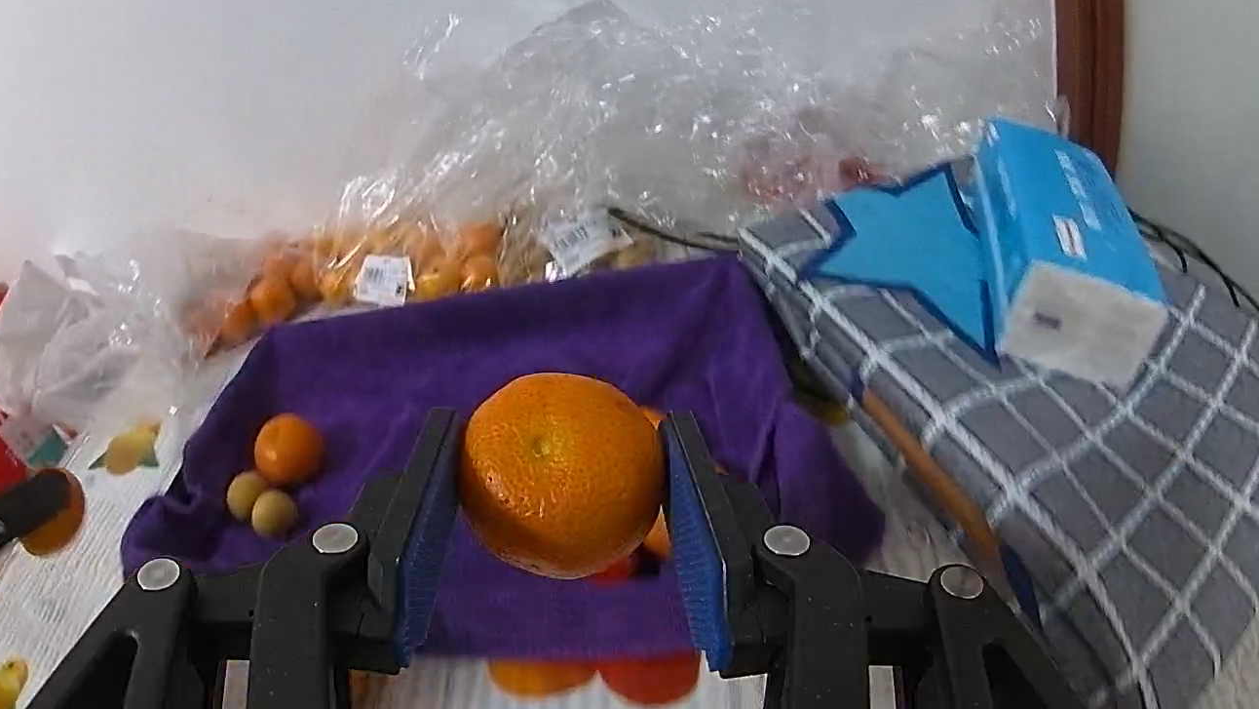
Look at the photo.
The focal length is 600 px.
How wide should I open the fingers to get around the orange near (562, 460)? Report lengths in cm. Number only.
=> 3.7
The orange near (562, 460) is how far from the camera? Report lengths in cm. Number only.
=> 10.1
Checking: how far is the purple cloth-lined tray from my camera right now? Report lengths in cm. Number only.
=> 31.9
